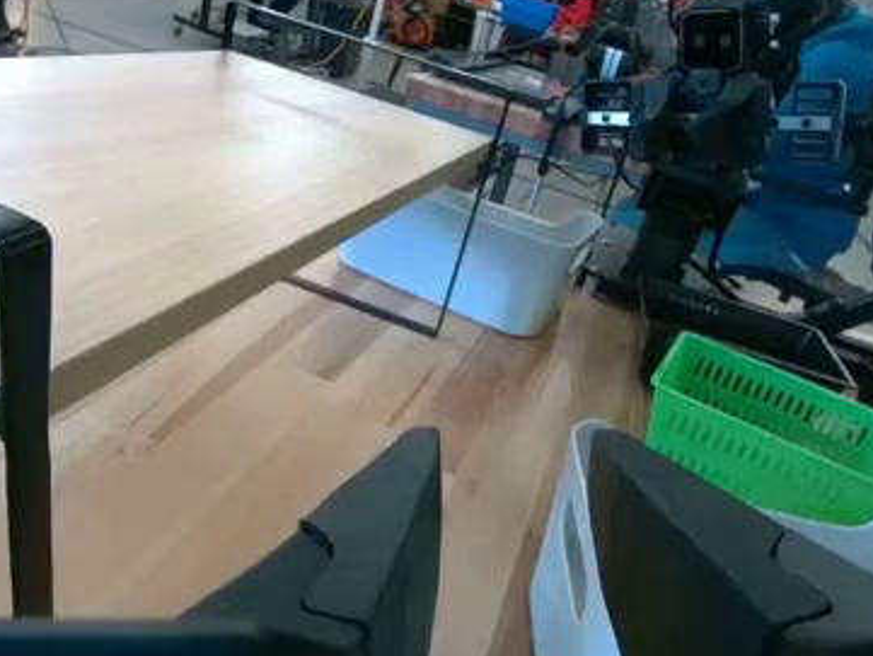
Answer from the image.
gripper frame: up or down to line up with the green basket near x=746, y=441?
down
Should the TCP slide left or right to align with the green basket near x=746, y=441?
right
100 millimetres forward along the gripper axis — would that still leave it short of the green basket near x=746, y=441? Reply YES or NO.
YES
